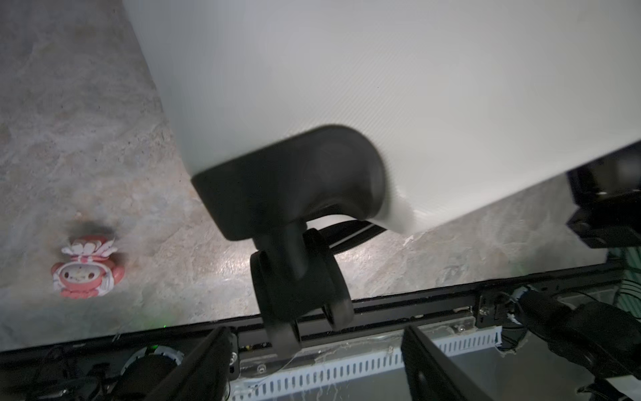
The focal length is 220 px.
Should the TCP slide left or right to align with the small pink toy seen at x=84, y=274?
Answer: left
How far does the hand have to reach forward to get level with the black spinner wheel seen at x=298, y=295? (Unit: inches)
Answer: 0.5in
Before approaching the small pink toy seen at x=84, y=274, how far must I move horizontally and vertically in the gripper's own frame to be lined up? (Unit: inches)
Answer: left by 9.2in, down by 2.9in
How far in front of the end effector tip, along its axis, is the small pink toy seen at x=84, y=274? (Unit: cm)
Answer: 10.9cm
